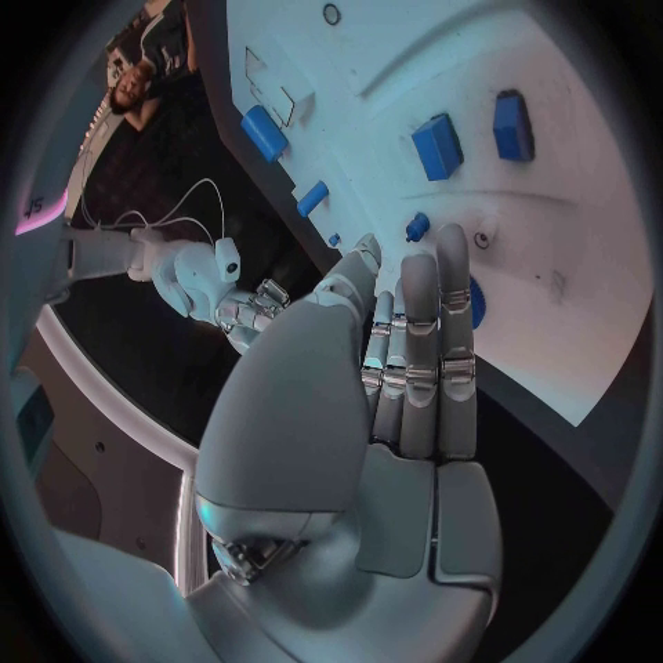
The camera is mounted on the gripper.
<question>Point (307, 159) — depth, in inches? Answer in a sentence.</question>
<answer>From the lens, point (307, 159) is about 7.3 in away.</answer>
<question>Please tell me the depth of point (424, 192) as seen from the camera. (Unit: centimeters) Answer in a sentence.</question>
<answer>The z-distance from the camera to point (424, 192) is 10.2 cm.</answer>
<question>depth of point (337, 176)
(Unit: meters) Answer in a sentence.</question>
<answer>The depth of point (337, 176) is 0.166 m.</answer>
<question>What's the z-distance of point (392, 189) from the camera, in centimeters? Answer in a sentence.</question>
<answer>Point (392, 189) has a depth from the camera of 12.7 cm.</answer>
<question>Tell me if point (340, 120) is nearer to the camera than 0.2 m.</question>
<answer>yes</answer>
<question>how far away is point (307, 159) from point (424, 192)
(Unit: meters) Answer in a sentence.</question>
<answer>The segment joining point (424, 192) and point (307, 159) has a length of 0.153 m.</answer>
